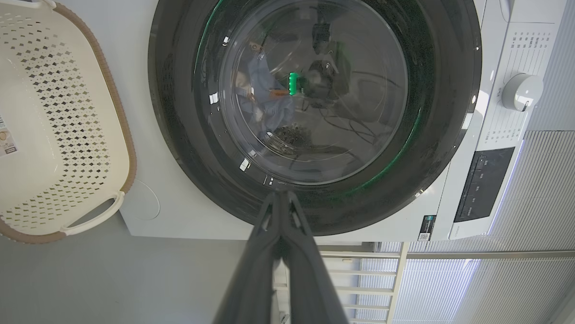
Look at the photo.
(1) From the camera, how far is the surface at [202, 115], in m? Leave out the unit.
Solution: 0.350
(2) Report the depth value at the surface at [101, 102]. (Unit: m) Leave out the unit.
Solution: 0.371
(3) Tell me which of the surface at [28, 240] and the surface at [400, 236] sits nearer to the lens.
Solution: surface at [28, 240]
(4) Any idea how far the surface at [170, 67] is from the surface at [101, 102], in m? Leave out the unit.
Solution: 0.157
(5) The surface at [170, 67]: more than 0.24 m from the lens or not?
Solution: Yes.
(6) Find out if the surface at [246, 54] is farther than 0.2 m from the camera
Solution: Yes.
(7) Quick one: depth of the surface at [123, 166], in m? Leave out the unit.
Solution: 0.399
